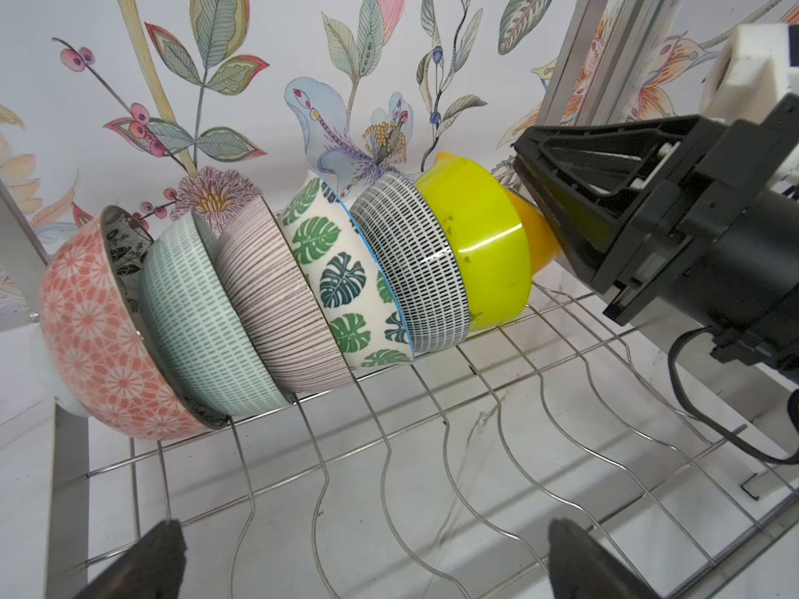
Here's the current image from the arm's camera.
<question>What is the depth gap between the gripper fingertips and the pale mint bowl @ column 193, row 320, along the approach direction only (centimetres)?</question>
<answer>About 8.5 centimetres</answer>
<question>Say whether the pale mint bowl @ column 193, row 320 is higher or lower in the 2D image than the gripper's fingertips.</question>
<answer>Higher</answer>
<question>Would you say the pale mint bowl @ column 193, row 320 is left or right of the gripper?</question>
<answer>Left</answer>
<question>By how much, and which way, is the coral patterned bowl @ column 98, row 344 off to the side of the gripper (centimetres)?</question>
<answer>10.0 centimetres to the left</answer>
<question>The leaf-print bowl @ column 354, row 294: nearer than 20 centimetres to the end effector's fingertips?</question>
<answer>Yes</answer>
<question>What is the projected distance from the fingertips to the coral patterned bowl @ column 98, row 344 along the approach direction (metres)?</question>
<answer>About 0.066 metres</answer>
